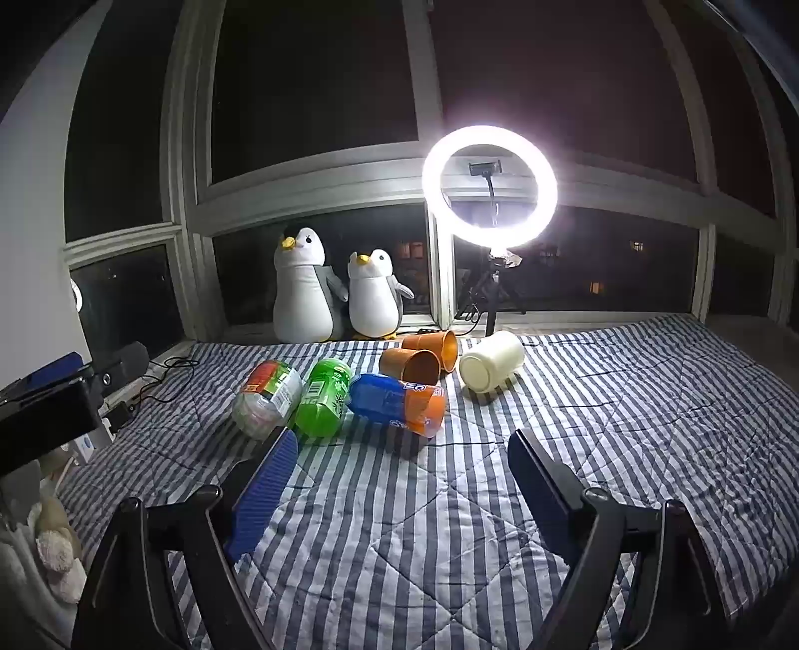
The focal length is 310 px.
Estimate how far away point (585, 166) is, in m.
0.573
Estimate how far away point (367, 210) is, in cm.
73.4
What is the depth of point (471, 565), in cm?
21.7
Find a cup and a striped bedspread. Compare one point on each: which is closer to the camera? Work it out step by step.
Cup: at (417, 366), depth: about 48.6 cm
Striped bedspread: at (395, 540), depth: about 25.1 cm
Depths: 25.1 < 48.6
Closer: striped bedspread
